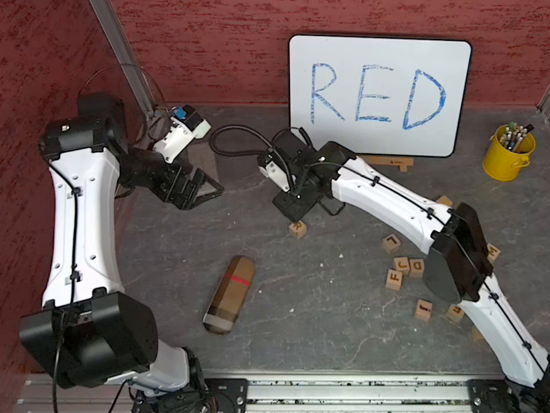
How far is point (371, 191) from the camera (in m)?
0.619
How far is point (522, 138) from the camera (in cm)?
92.8
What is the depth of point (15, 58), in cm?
74.3
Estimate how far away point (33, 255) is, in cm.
79.2
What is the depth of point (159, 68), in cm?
117.0
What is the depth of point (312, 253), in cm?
94.5
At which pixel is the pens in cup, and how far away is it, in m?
(513, 135), 0.944 m
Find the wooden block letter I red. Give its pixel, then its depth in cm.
(424, 309), 84.0 cm
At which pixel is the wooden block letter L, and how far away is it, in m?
(390, 243), 0.928 m
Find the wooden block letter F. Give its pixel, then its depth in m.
(394, 279), 0.877 m
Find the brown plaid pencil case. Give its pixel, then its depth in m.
(230, 296), 0.854 m
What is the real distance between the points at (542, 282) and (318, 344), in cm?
50.3
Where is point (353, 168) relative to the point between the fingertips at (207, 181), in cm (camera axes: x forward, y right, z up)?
-9.8, 25.6, 2.9
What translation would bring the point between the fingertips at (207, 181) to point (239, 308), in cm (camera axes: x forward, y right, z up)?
10.1, 3.5, -26.6
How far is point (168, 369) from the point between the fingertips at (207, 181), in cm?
29.6
